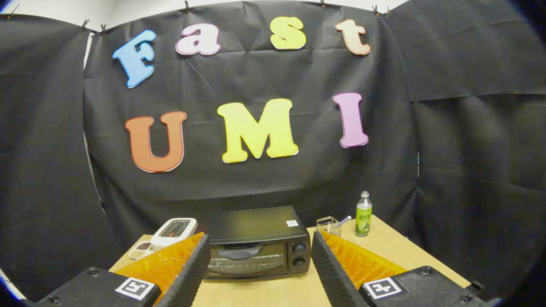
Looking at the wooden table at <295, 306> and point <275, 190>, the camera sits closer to the wooden table at <295, 306>.
